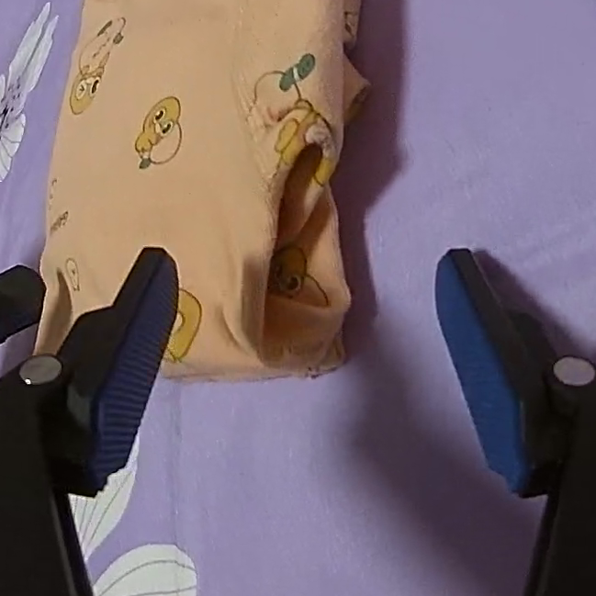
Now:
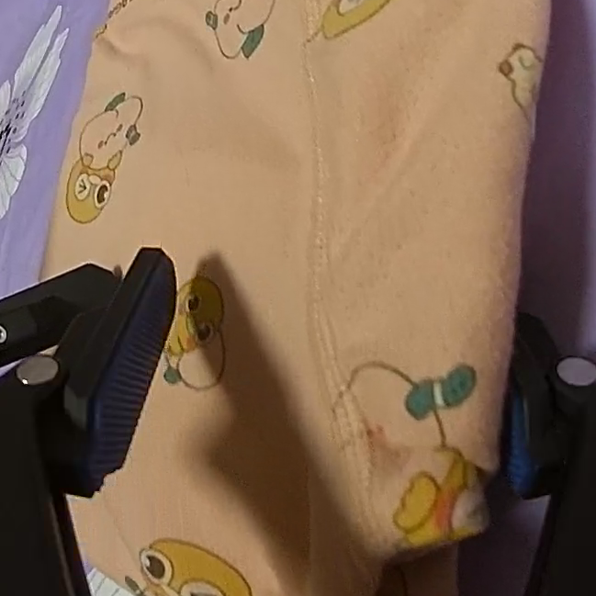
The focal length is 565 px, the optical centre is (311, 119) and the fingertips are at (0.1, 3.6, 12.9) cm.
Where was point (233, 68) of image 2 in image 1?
out of view
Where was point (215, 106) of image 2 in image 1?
[176, 3]
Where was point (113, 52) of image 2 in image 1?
out of view
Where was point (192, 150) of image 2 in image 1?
[162, 27]
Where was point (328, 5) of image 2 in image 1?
out of view
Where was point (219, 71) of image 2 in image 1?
out of view
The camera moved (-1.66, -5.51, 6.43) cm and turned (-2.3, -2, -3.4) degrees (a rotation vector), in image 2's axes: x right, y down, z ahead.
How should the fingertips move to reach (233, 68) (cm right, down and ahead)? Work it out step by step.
In image 1: out of view, so can't triangulate
Estimated depth ≈ 15.2 cm
Right of the camera = (x − centre x) × depth ÷ focal length = (233 − 311) × 15.2 ÷ 565 = -2.1 cm
Down from the camera = (y − centre y) × depth ÷ focal length = (68 − 119) × 15.2 ÷ 565 = -1.4 cm
Offset = (right, down, depth) − fingertips = (-2.1, -1.4, 15.2) − (0.1, 3.6, 12.9) = (-2.2, -5.0, 2.3) cm
Between the fingers? no
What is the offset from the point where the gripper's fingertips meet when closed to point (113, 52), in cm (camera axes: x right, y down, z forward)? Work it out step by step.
In image 1: out of view, so can't triangulate
Estimated depth ≈ 21.8 cm
Right of the camera ≈ -8.0 cm
Down from the camera ≈ -2.7 cm
Offset = (right, down, depth) − fingertips = (-8.0, -2.7, 21.8) − (0.1, 3.6, 12.9) = (-8.1, -6.3, 8.9) cm
Between the fingers? no
